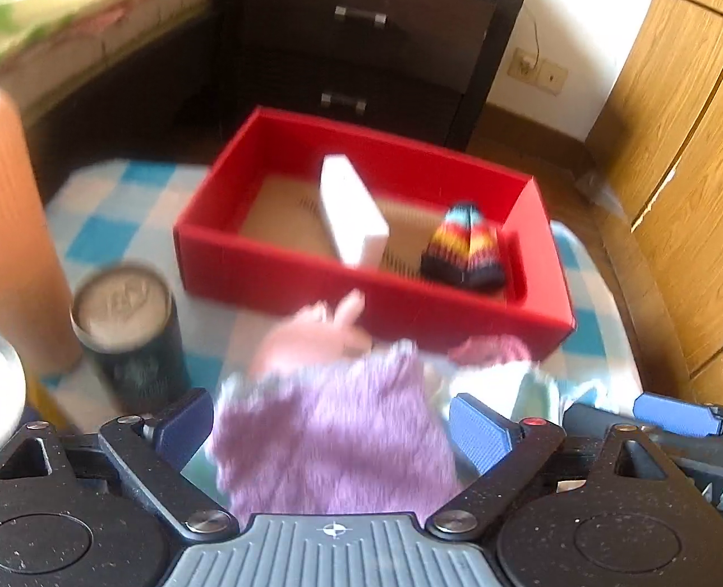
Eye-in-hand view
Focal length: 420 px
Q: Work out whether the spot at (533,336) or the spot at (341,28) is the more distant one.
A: the spot at (341,28)
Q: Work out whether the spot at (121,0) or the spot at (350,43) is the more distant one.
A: the spot at (350,43)
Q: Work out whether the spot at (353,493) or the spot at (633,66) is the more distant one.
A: the spot at (633,66)
